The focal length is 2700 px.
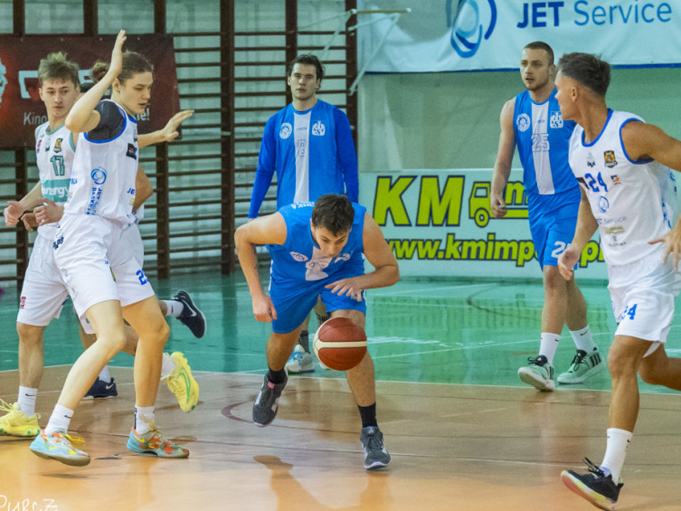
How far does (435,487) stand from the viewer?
35.7 ft

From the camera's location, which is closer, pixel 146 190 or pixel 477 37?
pixel 146 190

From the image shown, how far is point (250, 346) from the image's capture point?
19.8m

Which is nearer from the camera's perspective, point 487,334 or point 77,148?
point 77,148

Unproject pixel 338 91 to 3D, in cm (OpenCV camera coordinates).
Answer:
(-2, -212, 3501)

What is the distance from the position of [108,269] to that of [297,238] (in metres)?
0.86

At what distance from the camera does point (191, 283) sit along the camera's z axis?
2989cm

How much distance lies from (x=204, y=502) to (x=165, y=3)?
22.0m

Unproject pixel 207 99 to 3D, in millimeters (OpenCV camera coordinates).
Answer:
(-1645, -1936, 33388)

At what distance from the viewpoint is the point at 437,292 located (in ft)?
89.2

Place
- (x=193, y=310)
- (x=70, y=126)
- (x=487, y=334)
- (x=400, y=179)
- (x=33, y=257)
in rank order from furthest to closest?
(x=400, y=179) > (x=487, y=334) > (x=193, y=310) > (x=33, y=257) > (x=70, y=126)

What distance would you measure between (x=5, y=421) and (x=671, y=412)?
3.46m

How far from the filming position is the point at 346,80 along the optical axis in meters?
35.6

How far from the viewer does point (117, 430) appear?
1360 centimetres

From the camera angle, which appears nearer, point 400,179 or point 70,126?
point 70,126

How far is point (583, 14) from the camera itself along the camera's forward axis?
31.3 m

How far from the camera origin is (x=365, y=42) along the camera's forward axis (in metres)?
35.5

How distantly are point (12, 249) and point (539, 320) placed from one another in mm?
9365

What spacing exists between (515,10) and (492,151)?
4329 mm

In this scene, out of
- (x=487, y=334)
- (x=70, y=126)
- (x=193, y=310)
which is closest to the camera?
(x=70, y=126)

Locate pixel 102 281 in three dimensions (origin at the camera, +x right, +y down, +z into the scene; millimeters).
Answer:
(-1047, 115, 11870)

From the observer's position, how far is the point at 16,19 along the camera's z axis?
28713mm

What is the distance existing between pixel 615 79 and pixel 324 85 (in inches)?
168
